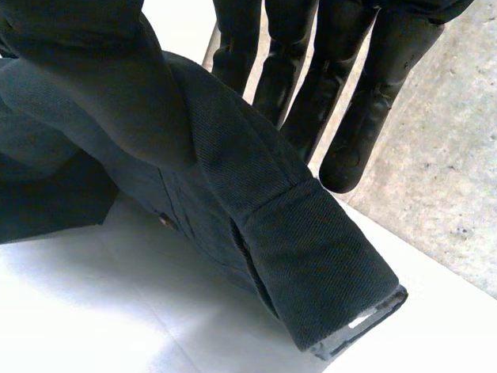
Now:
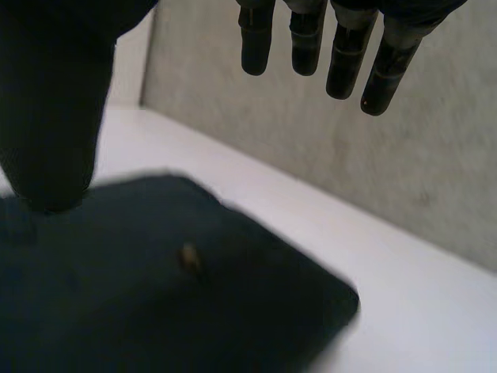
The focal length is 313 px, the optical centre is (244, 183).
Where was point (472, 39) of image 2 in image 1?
out of view
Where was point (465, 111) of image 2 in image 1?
out of view
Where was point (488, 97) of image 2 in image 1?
out of view
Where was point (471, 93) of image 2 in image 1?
out of view
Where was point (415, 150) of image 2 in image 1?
out of view
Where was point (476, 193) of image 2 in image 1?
out of view
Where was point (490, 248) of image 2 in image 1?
out of view
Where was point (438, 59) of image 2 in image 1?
out of view
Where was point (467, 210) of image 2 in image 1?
out of view
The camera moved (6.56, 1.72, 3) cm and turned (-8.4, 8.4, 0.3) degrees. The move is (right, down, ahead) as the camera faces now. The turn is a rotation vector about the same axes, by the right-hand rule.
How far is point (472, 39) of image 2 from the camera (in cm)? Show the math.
Same point in image 1: out of view, so can't triangulate
Estimated depth ≈ 48.5 cm
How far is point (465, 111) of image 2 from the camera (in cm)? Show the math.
Same point in image 1: out of view, so can't triangulate
Estimated depth ≈ 50.6 cm
